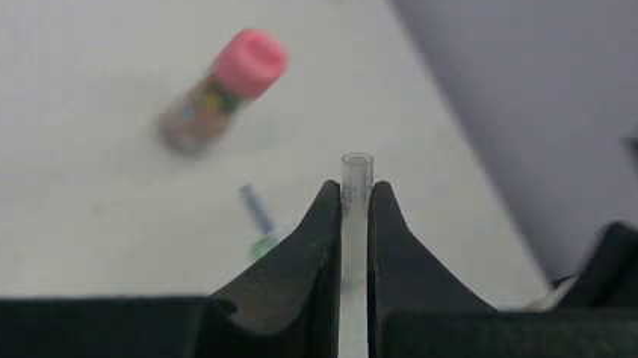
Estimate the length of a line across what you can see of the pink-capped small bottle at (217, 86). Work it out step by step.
True size ≈ 3.4 cm
Edges: (205, 74), (238, 108)
Size in pixels = √((238 − 205)² + (108 − 74)²) = 47 px
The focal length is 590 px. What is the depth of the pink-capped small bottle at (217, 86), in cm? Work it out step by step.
Depth = focal length × true size ÷ size in pixels = 590 × 3.4 ÷ 47 = 42.7 cm
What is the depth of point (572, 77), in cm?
69.9
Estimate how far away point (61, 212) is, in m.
0.415
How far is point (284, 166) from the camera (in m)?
0.581
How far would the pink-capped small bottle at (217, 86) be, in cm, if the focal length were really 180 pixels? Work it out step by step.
Depth = focal length × true size ÷ size in pixels = 180 × 3.4 ÷ 47 = 13.0 cm
